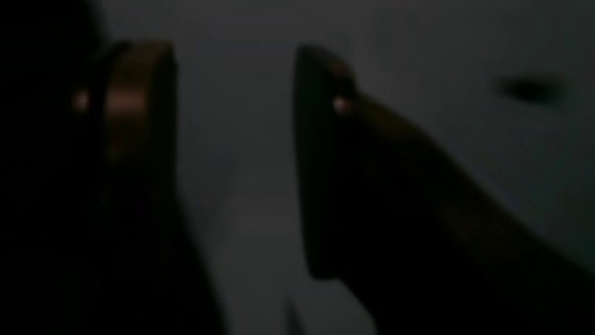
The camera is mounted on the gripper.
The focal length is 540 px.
Is it more than 19 inches from the camera to the spot at (243, 183)? Return a boolean.
False
Looking at this photo, what's the depth of the spot at (227, 90)?
8.1 inches
Give me the depth of the spot at (240, 163).
7.9 inches
Need depth of the spot at (235, 285) from the camera.
7.7 inches
depth from camera for the spot at (190, 156)
7.9 inches
What's the as-the-crow-flies distance from the spot at (227, 90) to the spot at (240, 163)?
1.1 inches
What's the depth of the spot at (380, 48) in this frame?
8.2 inches
